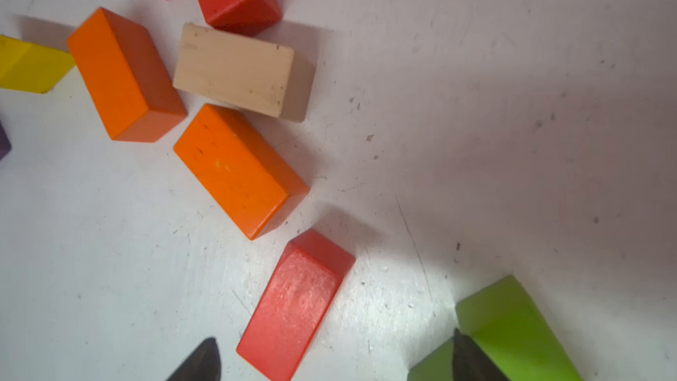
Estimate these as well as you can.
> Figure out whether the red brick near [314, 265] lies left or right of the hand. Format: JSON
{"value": "left"}
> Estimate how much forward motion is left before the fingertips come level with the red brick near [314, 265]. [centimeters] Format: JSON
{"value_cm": 5.0}
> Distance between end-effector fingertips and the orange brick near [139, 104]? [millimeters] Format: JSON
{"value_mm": 148}
